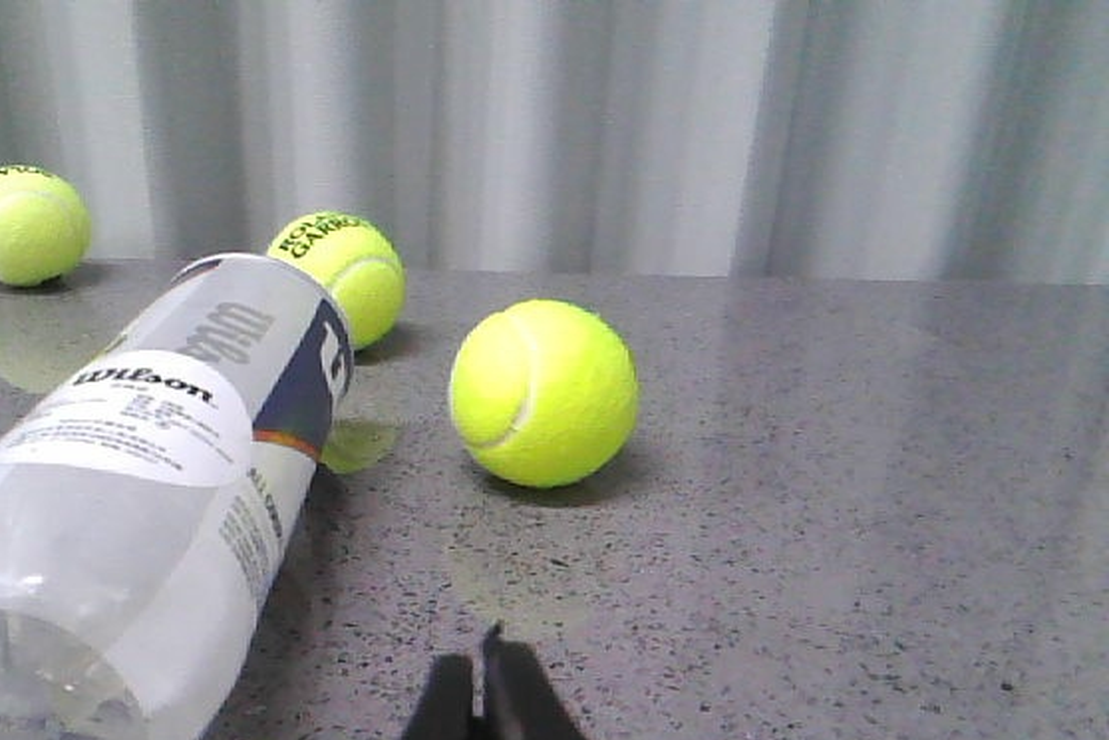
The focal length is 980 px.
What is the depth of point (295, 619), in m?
0.277
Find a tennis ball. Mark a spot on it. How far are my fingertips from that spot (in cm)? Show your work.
Where the fingertips would meet: pixel (492, 723), depth ≈ 11.7 cm
Tennis ball: pixel (541, 396), depth ≈ 32.4 cm
Ahead = object depth - fingertip depth = 32.4 - 11.7 = 20.7 cm
Right of the fingertips ≈ 2.2 cm
Down from the fingertips ≈ -5.1 cm
Distance = √(ahead² + right² + down²) = √(20.7² + 2.2² + (-5.1)²) = 21.4 cm
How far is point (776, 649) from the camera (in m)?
0.273
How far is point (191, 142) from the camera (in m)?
0.623
